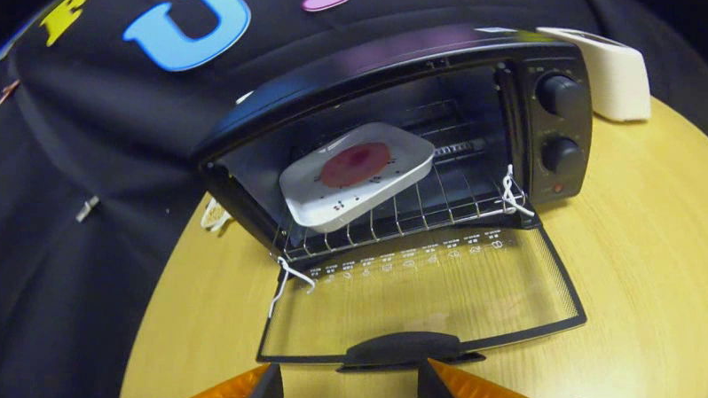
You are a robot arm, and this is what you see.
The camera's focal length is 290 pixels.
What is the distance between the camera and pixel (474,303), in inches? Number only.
8.6

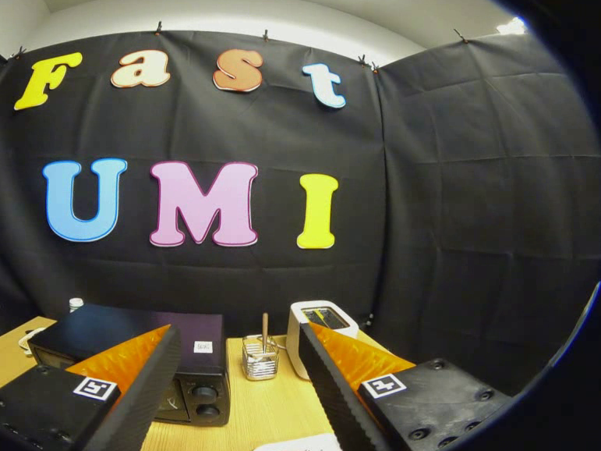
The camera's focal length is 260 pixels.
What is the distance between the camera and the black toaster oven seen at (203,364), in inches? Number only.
11.3

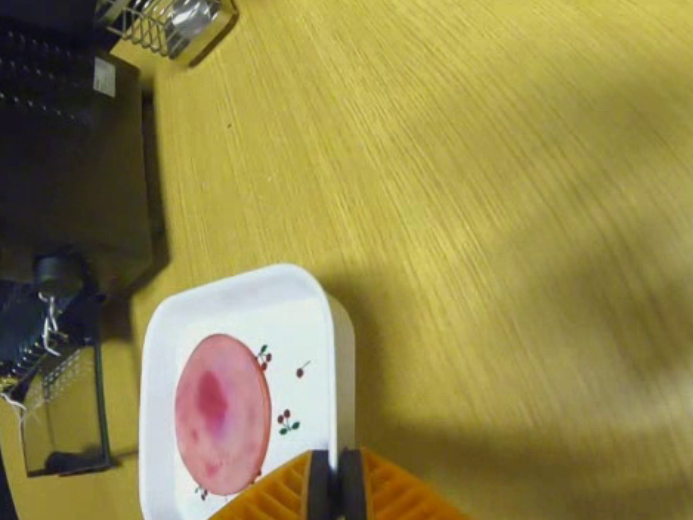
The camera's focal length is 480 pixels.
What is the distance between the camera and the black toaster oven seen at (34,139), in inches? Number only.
10.6

